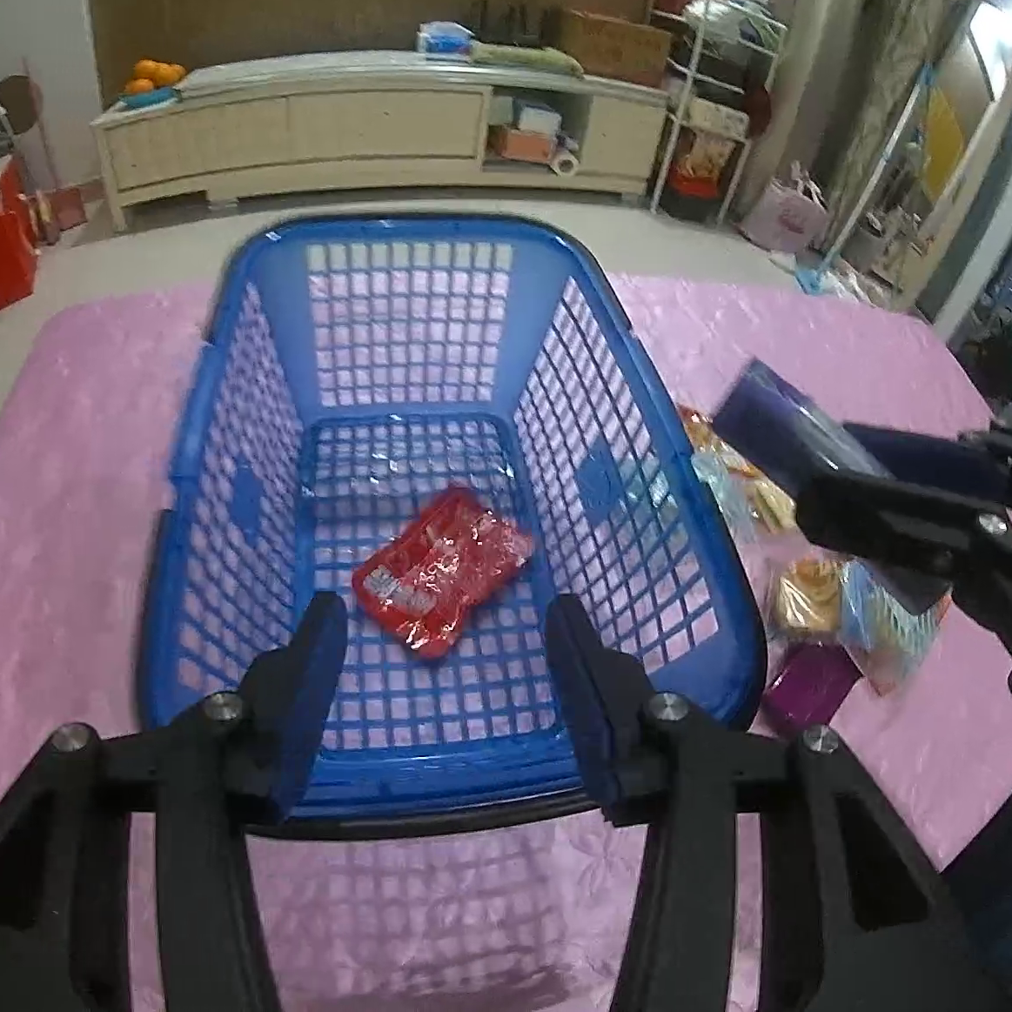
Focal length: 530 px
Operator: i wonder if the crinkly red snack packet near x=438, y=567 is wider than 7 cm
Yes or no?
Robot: No.
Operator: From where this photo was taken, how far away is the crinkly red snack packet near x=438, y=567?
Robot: ~27.3 cm.
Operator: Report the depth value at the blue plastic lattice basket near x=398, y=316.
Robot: ~29.9 cm.
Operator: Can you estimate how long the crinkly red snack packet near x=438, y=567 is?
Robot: ~8.8 cm.
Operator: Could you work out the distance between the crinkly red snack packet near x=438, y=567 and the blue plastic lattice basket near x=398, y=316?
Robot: ~14.3 cm.
